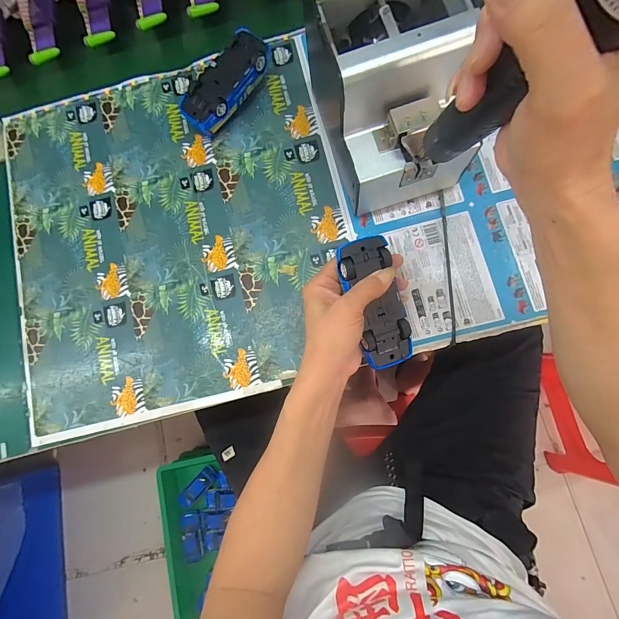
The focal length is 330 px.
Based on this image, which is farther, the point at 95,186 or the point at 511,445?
the point at 511,445

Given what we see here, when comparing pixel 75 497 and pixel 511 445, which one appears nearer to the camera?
pixel 511 445

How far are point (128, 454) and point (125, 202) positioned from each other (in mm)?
1010

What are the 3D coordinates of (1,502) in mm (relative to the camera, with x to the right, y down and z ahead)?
(-1045, 653, 1104)

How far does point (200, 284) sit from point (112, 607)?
1297 millimetres

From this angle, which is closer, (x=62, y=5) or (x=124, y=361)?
(x=124, y=361)

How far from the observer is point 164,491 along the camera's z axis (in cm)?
95.3

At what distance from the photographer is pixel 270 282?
39.5 centimetres

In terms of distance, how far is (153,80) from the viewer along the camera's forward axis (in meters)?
0.448

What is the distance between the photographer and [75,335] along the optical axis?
40.6 cm

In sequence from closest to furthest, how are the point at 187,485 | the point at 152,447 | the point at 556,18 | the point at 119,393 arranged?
1. the point at 556,18
2. the point at 119,393
3. the point at 187,485
4. the point at 152,447

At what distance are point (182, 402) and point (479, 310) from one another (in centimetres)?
36.0

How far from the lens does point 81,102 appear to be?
456 mm

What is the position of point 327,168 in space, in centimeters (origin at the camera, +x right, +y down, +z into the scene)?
(2.2, -17.8, 41.1)

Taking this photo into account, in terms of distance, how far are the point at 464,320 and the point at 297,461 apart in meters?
0.236

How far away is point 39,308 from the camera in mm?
416

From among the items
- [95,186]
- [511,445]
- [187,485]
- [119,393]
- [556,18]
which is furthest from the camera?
[187,485]

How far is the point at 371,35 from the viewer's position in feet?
1.078

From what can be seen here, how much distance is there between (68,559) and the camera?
3.585ft

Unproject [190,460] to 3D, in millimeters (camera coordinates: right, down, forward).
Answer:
(-377, 477, 1029)

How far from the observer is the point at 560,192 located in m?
0.181

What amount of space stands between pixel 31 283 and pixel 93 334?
0.110 metres

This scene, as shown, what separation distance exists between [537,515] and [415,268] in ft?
3.682
